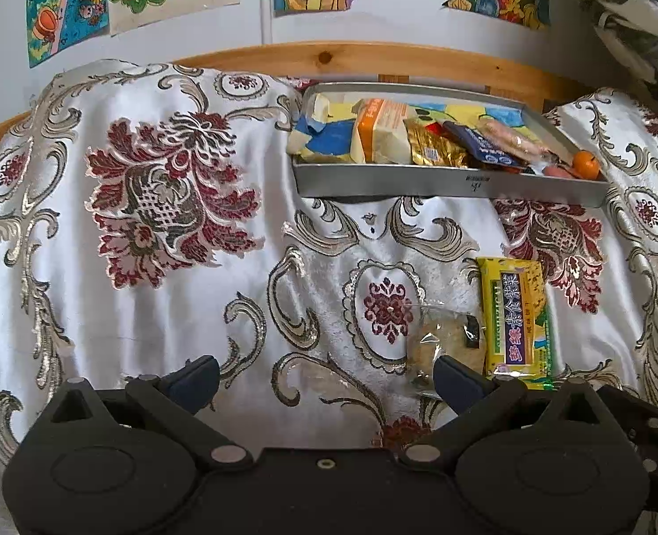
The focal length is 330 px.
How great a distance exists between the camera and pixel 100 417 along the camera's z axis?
5.9 centimetres

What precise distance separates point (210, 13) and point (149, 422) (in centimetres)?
60.2

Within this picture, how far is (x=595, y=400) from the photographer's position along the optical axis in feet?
0.212

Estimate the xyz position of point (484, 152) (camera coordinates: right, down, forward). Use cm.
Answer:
(14.4, -10.8, 27.2)

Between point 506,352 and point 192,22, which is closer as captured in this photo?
point 506,352

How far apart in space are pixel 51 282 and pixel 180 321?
10.0 cm

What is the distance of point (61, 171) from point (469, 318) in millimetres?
328

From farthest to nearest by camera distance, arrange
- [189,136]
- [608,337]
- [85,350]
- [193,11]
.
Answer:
[193,11], [189,136], [608,337], [85,350]

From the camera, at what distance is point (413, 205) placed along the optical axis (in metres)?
0.290

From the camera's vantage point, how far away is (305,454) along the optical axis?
0.059 m

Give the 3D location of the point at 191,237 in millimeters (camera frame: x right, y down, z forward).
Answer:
(-101, -23, 228)

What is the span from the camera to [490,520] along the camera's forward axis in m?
0.037

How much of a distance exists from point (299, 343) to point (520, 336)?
0.153m

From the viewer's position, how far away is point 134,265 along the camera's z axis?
190 millimetres

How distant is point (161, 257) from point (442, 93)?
45.3 centimetres

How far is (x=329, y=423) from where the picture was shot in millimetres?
171

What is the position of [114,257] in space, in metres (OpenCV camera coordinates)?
(-0.139, -0.007, 0.184)

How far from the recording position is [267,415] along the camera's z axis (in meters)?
0.168

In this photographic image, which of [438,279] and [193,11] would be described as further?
[193,11]

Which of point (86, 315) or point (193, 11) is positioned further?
point (193, 11)

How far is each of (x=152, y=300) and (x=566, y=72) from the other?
2.534 ft

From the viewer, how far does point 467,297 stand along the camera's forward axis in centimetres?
22.7

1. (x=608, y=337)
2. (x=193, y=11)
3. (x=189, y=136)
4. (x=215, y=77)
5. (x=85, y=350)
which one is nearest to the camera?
(x=85, y=350)
